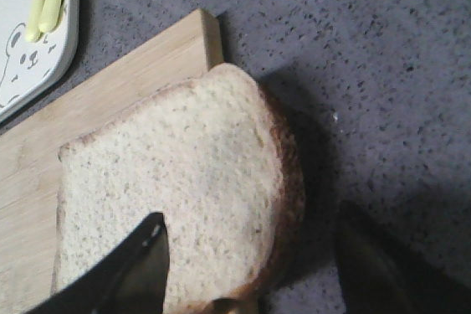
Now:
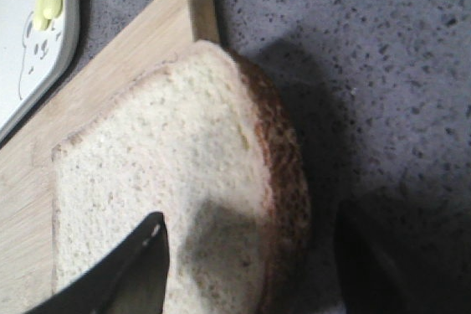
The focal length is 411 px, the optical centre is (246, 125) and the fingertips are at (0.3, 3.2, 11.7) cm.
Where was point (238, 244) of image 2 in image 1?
[251, 216]
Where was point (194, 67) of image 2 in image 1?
[217, 83]
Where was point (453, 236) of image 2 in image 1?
[405, 216]
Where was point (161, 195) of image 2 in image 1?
[181, 183]
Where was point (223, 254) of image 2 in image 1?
[238, 225]
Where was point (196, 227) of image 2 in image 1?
[214, 206]
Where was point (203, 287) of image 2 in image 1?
[219, 252]
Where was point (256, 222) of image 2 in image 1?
[268, 199]
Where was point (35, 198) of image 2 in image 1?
[20, 197]
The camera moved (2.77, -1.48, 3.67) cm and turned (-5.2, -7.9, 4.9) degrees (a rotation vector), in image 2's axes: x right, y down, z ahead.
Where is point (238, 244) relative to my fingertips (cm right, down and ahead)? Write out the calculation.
Match in image 1: (251, 216)
Lens distortion: small
Without the rotation = (251, 216) rotated by (5.2, 7.9, -4.9) degrees = (314, 175)
Shift in x = 314 − 238 = 76 px
Pixels from centre = 314 − 246 = 68 px
Depth = (focal length × move right − pixels from centre × move ahead) / shift = (411 × 2.77 − 68 × 3.67) / 76 = (1138.47 − 249.56) / 76 = 888.91 / 76 = 11.7 cm
Right of the camera = (x − centre x) × depth / focal length = (238 − 246) × 11.7 / 411 = -0.2 cm
Down from the camera = (y − centre y) × depth / focal length = (244 − 125) × 11.7 / 411 = 3.4 cm
From the fingertips = (right, down, depth) − fingertips = (-0.2, 3.4, 11.7) − (0.3, 3.2, 11.7) = (-0.5, 0.2, 0.0) cm
Between the fingers? yes
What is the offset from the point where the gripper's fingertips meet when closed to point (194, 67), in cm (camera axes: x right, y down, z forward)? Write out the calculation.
Match in image 1: (217, 83)
Lens distortion: small
Without the rotation = (217, 83) rotated by (5.2, 7.9, -4.9) degrees = (269, 45)
Shift in x = 269 − 194 = 75 px
Pixels from centre = 269 − 246 = 23 px
Depth = (focal length × move right − pixels from centre × move ahead) / shift = (411 × 2.77 − 23 × 3.67) / 75 = (1138.47 − 84.41) / 75 = 1054.06 / 75 = 14.1 cm
Right of the camera = (x − centre x) × depth / focal length = (194 − 246) × 14.1 / 411 = -1.8 cm
Down from the camera = (y − centre y) × depth / focal length = (67 − 125) × 14.1 / 411 = -2.0 cm
From the fingertips = (right, down, depth) − fingertips = (-1.8, -2.0, 14.1) − (0.3, 3.2, 11.7) = (-2.1, -5.2, 2.4) cm
Between the fingers? no
